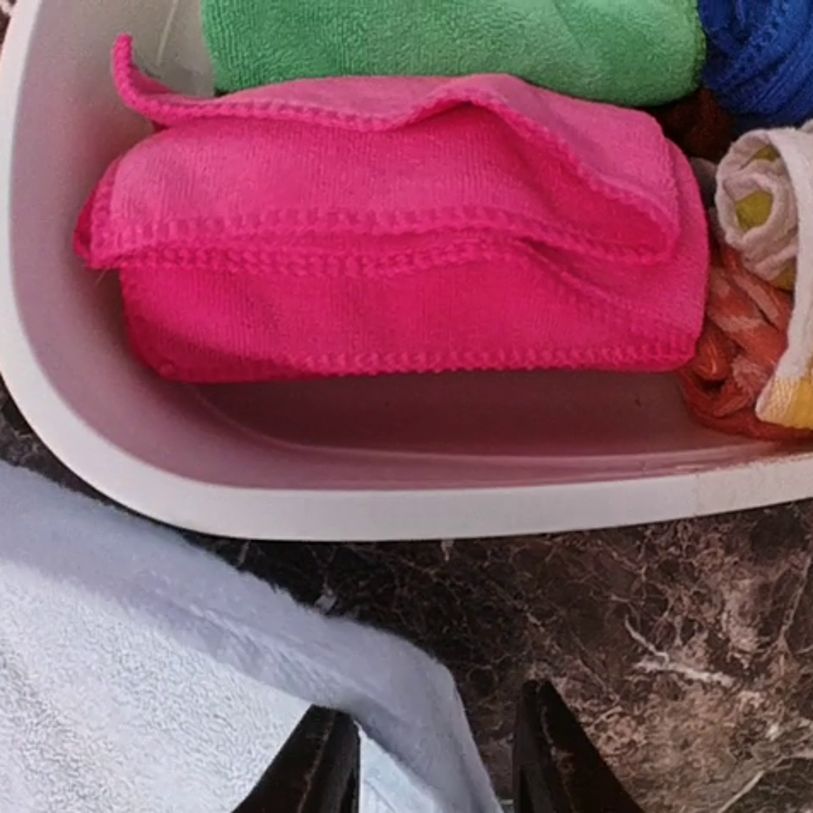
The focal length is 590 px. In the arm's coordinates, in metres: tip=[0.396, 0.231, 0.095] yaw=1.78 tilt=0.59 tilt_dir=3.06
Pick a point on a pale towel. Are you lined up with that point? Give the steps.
Pale towel: pixel (98, 673)
Spot straight below the gripper: (388, 610)
Gap right in the image ≈ -0.086 m
Gap up in the image ≈ -0.016 m
Image right, in the arm's axes = (cos(yaw), sin(yaw)) = (cos(1.78), sin(1.78)) = (-0.208, 0.978)
Image up, in the arm's axes = (-sin(yaw), cos(yaw)) = (-0.978, -0.208)
Move = gap right × image right + gap up × image up = -0.086 × (-0.208, 0.978) + (-0.016) × (-0.978, -0.208) = (0.034, -0.081) m
Target = tip + move = (0.396, 0.231) + (0.034, -0.081) = (0.430, 0.150) m
Distance to move = √(0.034² + (-0.081)²) = 0.088 m
Lined up (within 0.02 m)? 0.088 ≥ 0.02, so no
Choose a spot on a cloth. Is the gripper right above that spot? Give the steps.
Cloth: pixel (535, 239)
Spot straight below the gripper: (388, 610)
Gap right in the image ≈ 0.025 m
Gap up in the image ≈ 0.091 m
Image right, in the arm's axes = (cos(yaw), sin(yaw)) = (cos(1.78), sin(1.78)) = (-0.208, 0.978)
Image up, in the arm's axes = (-sin(yaw), cos(yaw)) = (-0.978, -0.208)
Move = gap right × image right + gap up × image up = 0.025 × (-0.208, 0.978) + 0.091 × (-0.978, -0.208) = (-0.094, 0.006) m
Target = tip + move = (0.396, 0.231) + (-0.094, 0.006) = (0.302, 0.237) m
Distance to move = √((-0.094)² + 0.006²) = 0.094 m
Lined up (within 0.02 m)? 0.094 ≥ 0.02, so no
